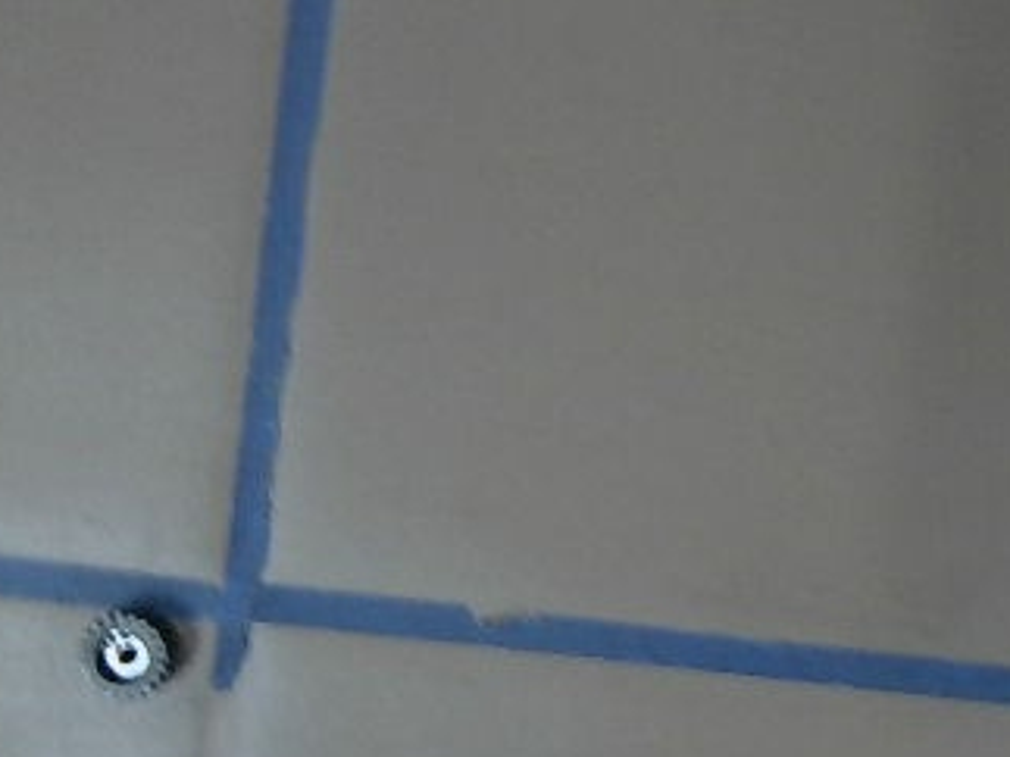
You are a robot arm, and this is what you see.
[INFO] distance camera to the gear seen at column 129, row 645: 34.8 cm
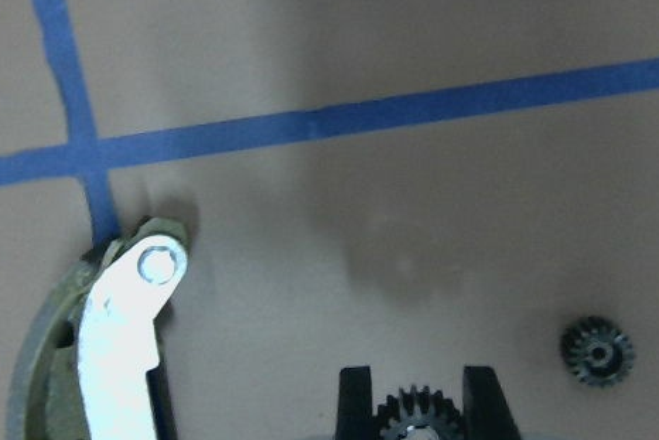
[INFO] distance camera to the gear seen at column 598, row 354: 20.5 cm
